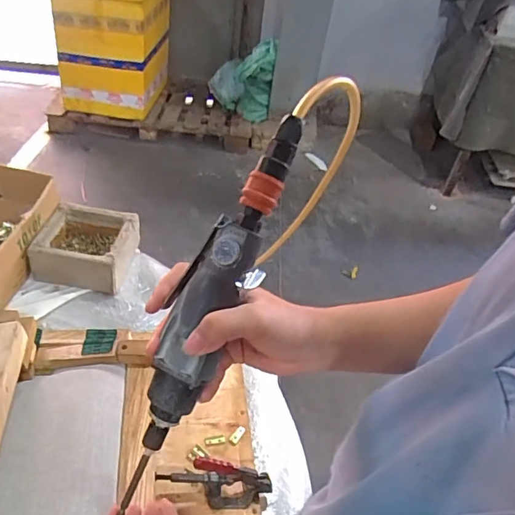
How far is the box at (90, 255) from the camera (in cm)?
96.6
